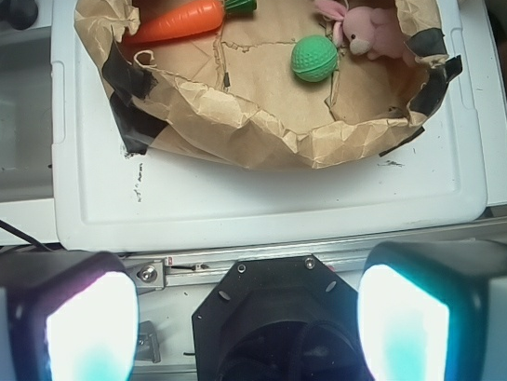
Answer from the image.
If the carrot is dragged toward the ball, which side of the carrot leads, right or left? right
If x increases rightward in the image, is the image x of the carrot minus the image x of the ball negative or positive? negative
